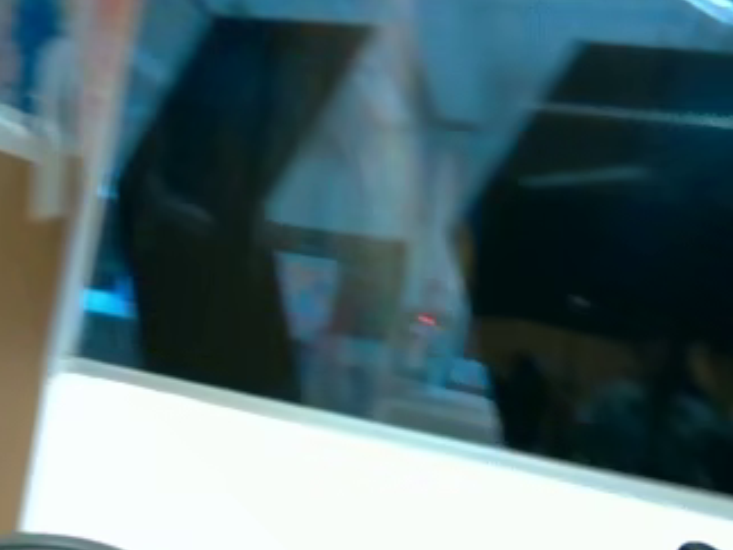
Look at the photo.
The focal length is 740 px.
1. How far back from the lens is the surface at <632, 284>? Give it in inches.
approximately 29.4 inches
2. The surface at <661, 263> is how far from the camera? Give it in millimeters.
approximately 744 millimeters
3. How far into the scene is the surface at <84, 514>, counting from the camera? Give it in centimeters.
approximately 79.4 centimeters
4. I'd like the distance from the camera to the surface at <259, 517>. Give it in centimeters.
approximately 75.7 centimeters
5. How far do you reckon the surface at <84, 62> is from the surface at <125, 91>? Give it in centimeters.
approximately 7.3 centimeters
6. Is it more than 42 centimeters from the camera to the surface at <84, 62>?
yes
